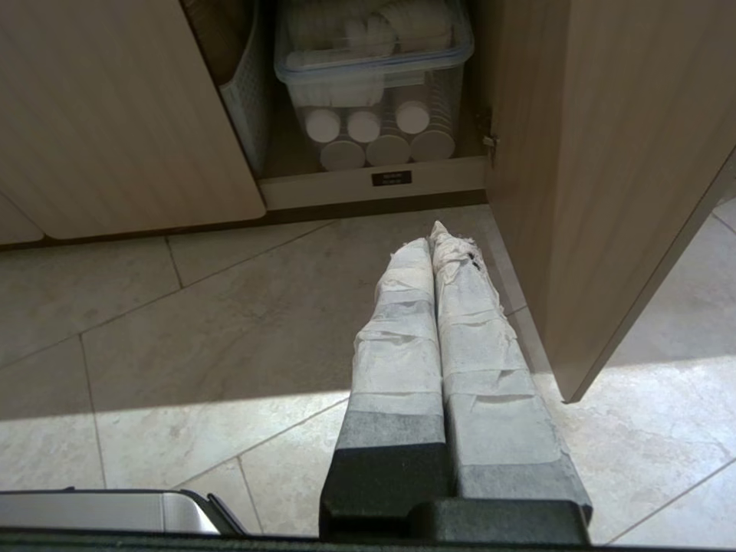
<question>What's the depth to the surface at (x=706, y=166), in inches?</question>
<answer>12.1 in</answer>
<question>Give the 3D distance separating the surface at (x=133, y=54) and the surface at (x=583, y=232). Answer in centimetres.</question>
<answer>59.5 cm</answer>
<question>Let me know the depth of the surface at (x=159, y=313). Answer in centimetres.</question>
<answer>88.9 cm</answer>
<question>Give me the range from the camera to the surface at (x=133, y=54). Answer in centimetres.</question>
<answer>64.7 cm</answer>
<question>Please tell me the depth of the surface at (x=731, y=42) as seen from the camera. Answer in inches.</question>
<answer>10.6 in</answer>
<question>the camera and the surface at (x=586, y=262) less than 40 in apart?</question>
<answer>Yes</answer>
